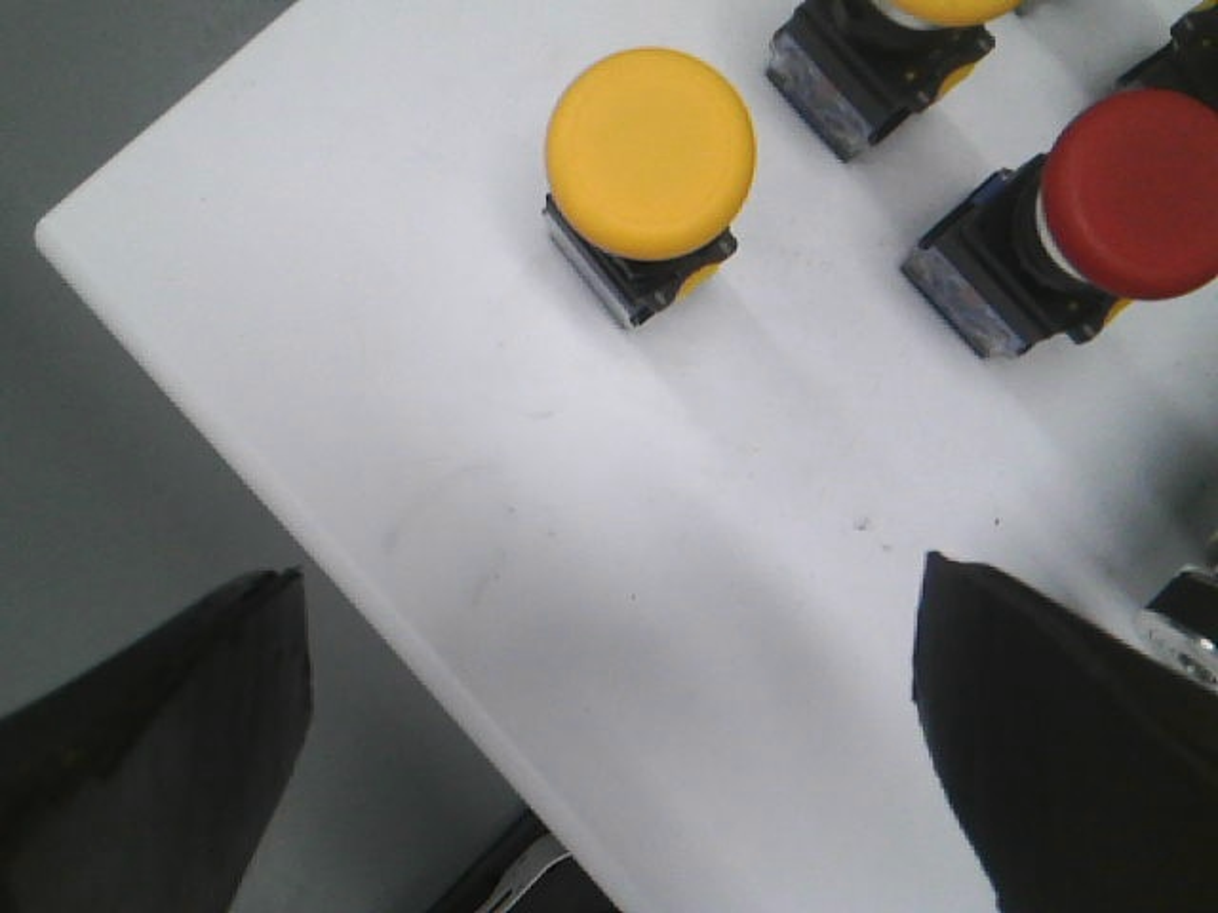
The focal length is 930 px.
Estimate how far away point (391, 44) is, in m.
0.244
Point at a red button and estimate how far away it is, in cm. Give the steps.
Location: (1131, 170)
Endpoints: (1129, 92), (1129, 297)
Span in the image = 297 − 92 = 205 px
Real span ≈ 3.7 cm
Distance = focal length × real span / span in the image = 930 × 3.7 / 205 = 16.8 cm
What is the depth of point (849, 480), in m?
0.238
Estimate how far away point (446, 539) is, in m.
0.234
